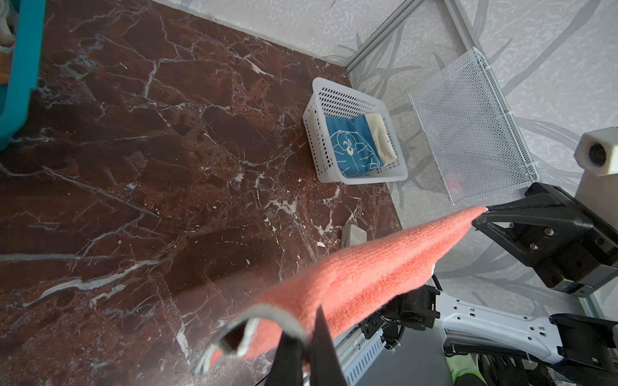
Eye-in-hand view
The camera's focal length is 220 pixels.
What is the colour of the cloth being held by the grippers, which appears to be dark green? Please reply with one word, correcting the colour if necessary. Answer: Orange
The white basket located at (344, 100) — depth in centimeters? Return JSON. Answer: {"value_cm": 64.0}
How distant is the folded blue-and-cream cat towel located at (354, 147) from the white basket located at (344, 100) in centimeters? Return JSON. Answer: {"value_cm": 13.3}
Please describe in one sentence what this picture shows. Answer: Robotic grippers hold an orange cloth stretched above a dark reddish-brown marbled surface, with a white basket containing folded cloths and part of a teal container nearby.
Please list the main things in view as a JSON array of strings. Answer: ["orange cloth", "black robotic gripper", "white robot arm", "white perforated basket", "blue cloth", "cream cloth", "teal container", "marbled surface", "white mesh panel"]
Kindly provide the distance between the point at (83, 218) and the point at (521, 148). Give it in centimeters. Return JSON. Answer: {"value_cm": 89.0}
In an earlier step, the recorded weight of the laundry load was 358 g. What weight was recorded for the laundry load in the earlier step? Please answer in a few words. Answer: It was 358 g.
